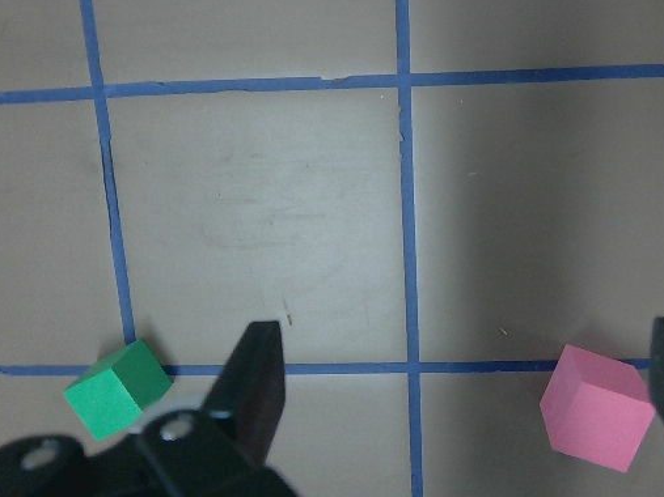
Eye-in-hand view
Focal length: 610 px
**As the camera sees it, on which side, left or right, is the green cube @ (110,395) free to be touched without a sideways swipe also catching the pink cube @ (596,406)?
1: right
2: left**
2

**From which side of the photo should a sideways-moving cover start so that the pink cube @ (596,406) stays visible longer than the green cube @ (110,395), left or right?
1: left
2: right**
1

